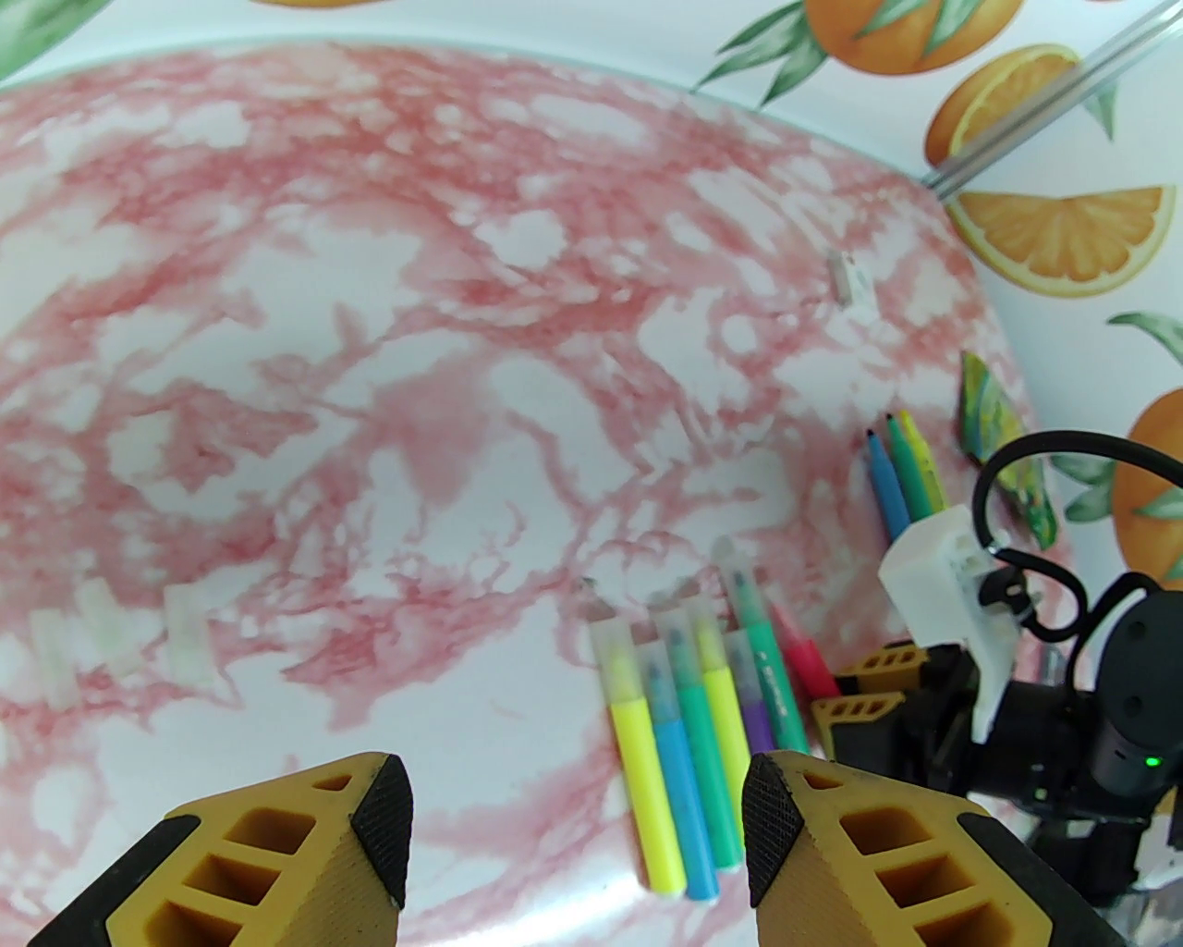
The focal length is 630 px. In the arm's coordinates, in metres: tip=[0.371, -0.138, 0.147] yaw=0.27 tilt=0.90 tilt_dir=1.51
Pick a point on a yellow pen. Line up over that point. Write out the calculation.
Yellow pen: at (614, 645)
Where the gripper would land: (393, 725)
Gap right in the image ≈ 0.088 m
Gap up in the image ≈ 0.034 m
Image right, in the arm's axes = (cos(yaw), sin(yaw)) = (cos(0.27), sin(0.27)) = (0.964, 0.267)
Image up, in the arm's axes = (-sin(yaw), cos(yaw)) = (-0.267, 0.964)
Move = gap right × image right + gap up × image up = 0.088 × (0.964, 0.267) + 0.034 × (-0.267, 0.964) = (0.076, 0.056) m
Goal = tip + move = (0.371, -0.138) + (0.076, 0.056) = (0.447, -0.082) m
Length of the move = √(0.076² + 0.056²) = 0.094 m
Lined up to begin with (within 0.02 m)? 0.094 ≥ 0.02, so no
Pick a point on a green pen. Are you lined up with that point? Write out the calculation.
Green pen: at (671, 622)
Where the gripper would land: (393, 725)
Gap right in the image ≈ 0.116 m
Gap up in the image ≈ 0.044 m
Image right, in the arm's axes = (cos(yaw), sin(yaw)) = (cos(0.27), sin(0.27)) = (0.964, 0.267)
Image up, in the arm's axes = (-sin(yaw), cos(yaw)) = (-0.267, 0.964)
Move = gap right × image right + gap up × image up = 0.116 × (0.964, 0.267) + 0.044 × (-0.267, 0.964) = (0.100, 0.073) m
Goal = tip + move = (0.371, -0.138) + (0.100, 0.073) = (0.471, -0.065) m
Length of the move = √(0.100² + 0.073²) = 0.124 m
Lined up (within 0.02 m)? 0.124 ≥ 0.02, so no
